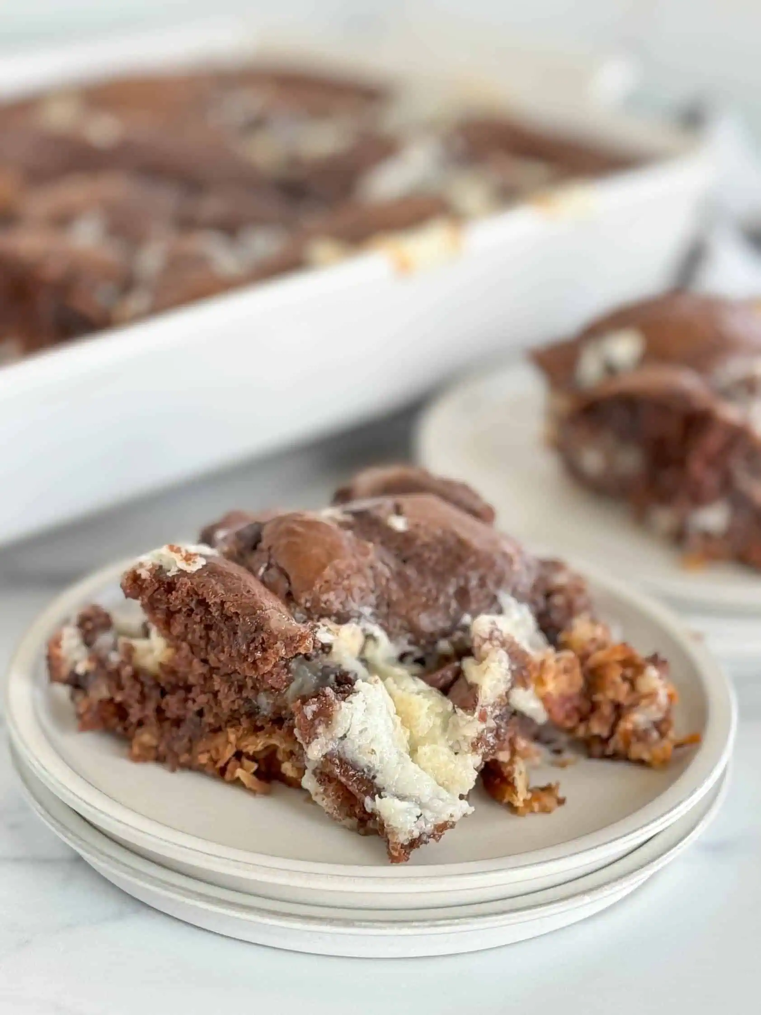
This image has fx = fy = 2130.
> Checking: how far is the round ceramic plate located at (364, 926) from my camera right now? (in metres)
0.455
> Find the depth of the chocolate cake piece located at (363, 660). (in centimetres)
49.0
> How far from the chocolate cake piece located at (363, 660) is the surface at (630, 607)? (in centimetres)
10.0
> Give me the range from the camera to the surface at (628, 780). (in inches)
19.7
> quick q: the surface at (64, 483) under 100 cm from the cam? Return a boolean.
True
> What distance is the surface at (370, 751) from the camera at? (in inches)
18.5
